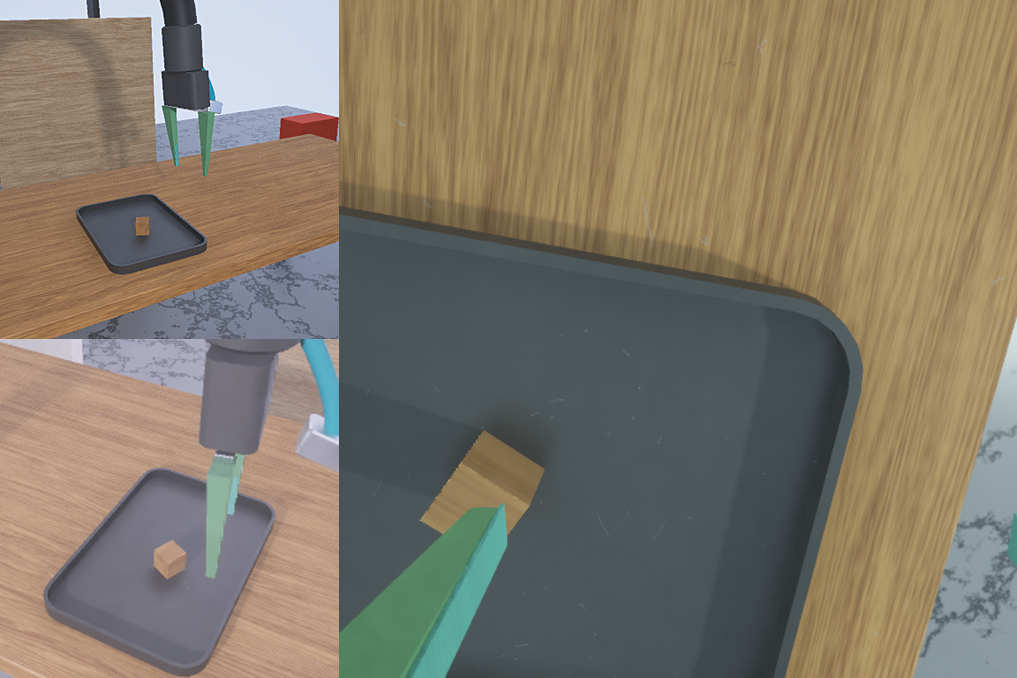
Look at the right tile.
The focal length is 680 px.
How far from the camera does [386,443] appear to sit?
0.26m

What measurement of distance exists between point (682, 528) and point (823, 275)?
11.3cm

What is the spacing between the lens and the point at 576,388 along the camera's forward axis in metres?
0.25

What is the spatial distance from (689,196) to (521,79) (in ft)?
0.22

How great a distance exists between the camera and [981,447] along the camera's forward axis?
1.26m

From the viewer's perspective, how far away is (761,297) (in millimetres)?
231

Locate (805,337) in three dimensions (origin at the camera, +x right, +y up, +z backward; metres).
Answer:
(0.047, 0.001, -0.249)

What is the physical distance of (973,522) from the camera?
1.31 metres

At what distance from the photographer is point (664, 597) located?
278 millimetres

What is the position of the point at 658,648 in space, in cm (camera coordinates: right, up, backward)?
(-0.8, -12.9, -28.4)

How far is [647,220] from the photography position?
241 mm

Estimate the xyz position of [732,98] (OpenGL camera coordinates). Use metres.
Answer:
(0.019, 0.082, -0.230)

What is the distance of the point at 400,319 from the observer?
0.811 feet

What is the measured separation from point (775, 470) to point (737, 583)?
52mm

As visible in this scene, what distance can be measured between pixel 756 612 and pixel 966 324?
143mm

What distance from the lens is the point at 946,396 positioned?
0.26 meters

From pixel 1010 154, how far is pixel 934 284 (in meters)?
0.05
